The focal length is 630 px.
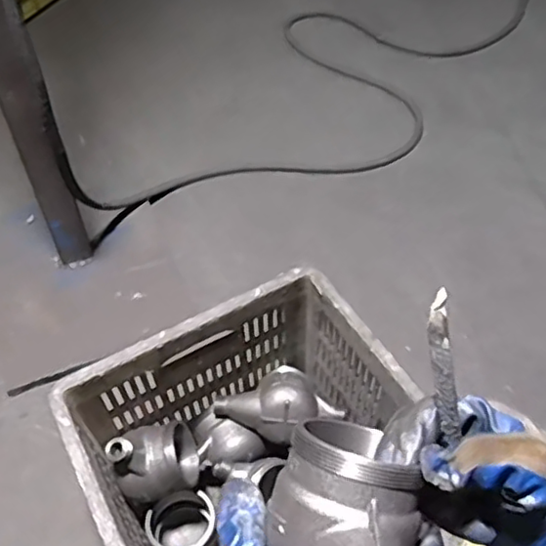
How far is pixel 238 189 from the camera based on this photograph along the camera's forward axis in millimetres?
1220

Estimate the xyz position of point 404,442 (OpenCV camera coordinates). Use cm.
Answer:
(7.0, 9.1, 32.9)

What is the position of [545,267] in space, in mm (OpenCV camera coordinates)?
(457, -10, 1036)

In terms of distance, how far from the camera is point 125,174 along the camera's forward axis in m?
1.213

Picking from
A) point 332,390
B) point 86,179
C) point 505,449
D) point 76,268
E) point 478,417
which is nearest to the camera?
point 505,449

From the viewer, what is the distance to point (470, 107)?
1378 millimetres

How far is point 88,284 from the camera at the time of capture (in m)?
1.021

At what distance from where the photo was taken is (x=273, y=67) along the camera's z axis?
140.0cm

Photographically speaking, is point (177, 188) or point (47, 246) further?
point (177, 188)

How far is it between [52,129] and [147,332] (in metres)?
0.344

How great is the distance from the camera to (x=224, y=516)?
0.350 metres

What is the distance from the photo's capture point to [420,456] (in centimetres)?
32.1

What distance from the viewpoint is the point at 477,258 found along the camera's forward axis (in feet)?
3.397

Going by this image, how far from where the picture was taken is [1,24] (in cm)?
69.4

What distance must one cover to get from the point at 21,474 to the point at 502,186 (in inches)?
36.91

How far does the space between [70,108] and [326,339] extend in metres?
0.805

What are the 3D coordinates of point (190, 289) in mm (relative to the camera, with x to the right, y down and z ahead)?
(-136, 28, 1057)

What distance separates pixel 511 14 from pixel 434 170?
0.577m

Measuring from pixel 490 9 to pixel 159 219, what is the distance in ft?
3.082

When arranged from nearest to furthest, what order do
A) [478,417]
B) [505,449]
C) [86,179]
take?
[505,449]
[478,417]
[86,179]

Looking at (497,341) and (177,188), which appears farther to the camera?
(177,188)

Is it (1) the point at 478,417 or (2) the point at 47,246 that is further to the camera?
(2) the point at 47,246

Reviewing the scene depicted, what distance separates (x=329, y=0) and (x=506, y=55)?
1.472ft
